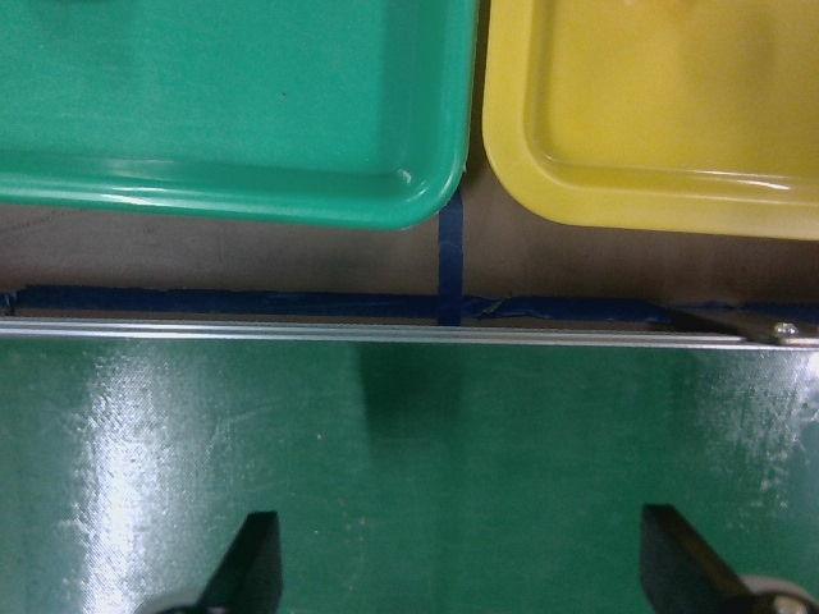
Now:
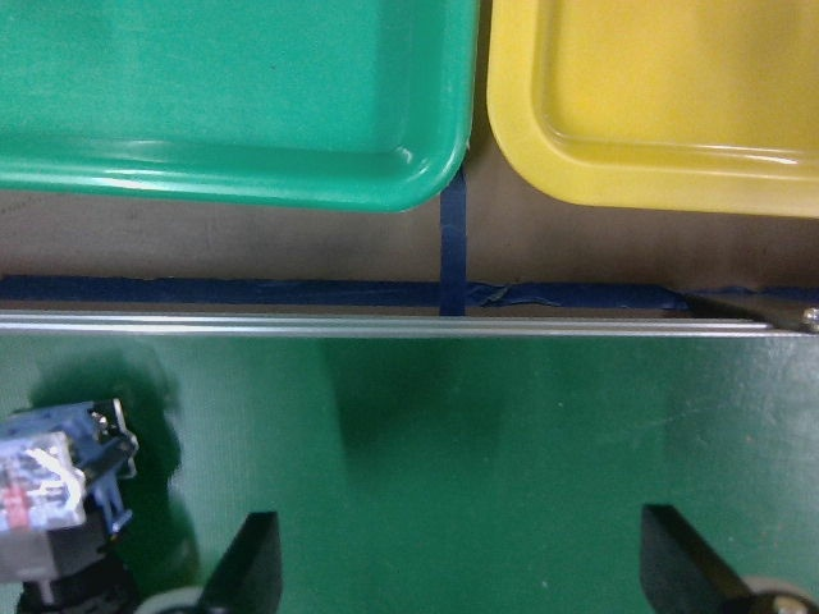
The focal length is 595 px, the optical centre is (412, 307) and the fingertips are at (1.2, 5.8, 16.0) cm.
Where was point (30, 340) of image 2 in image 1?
[57, 346]
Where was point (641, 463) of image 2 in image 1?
[636, 465]
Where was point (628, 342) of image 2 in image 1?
[619, 352]
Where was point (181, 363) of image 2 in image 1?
[200, 367]
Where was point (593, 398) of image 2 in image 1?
[587, 404]
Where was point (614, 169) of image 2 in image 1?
[602, 192]
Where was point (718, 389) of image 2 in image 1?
[703, 397]
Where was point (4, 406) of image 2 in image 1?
[30, 406]
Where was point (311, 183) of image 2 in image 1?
[318, 202]
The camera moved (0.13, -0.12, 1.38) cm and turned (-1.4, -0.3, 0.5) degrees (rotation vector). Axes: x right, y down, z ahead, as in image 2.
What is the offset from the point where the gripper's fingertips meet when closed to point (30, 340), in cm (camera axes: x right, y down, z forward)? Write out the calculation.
In image 1: (57, 346)
Lens distortion: small
Without the rotation = (57, 346) rotated by (1.4, 0.3, -0.5) degrees = (62, 334)
Shift in x = 62 - 30 = 32 px
Pixels from centre = 62 - 412 = -350 px
Depth = (focal length * move right - pixels from centre * move ahead) / shift = (595 * 0.13 - (-350) * 1.38) / 32 = (77.35 - (-483)) / 32 = 560.35 / 32 = 17.5 cm
Right of the camera = (x - centre x) * depth / focal length = (30 - 412) * 17.5 / 595 = -11.2 cm
Down from the camera = (y - centre y) * depth / focal length = (340 - 307) * 17.5 / 595 = 1.0 cm
From the fingertips = (right, down, depth) - fingertips = (-11.2, 1.0, 17.5) - (1.2, 5.8, 16.0) = (-12.4, -4.8, 1.5) cm
Would the fingertips close on that exact spot? no
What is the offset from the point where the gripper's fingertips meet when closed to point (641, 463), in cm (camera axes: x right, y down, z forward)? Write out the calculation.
In image 1: (636, 465)
Lens distortion: small
Without the rotation = (636, 465) rotated by (1.4, 0.3, -0.5) degrees = (639, 448)
Shift in y = 448 - 463 = -15 px
Pixels from centre = 448 - 307 = 141 px
Depth = (focal length * move down - pixels from centre * move ahead) / shift = (595 * (-0.12) - 141 * 1.38) / (-15) = (-71.4 - 194.58) / (-15) = -265.98 / (-15) = 17.7 cm
Right of the camera = (x - centre x) * depth / focal length = (641 - 412) * 17.7 / 595 = 6.8 cm
Down from the camera = (y - centre y) * depth / focal length = (463 - 307) * 17.7 / 595 = 4.6 cm
From the fingertips = (right, down, depth) - fingertips = (6.8, 4.6, 17.7) - (1.2, 5.8, 16.0) = (5.6, -1.2, 1.7) cm
Would the fingertips close on that exact spot? no
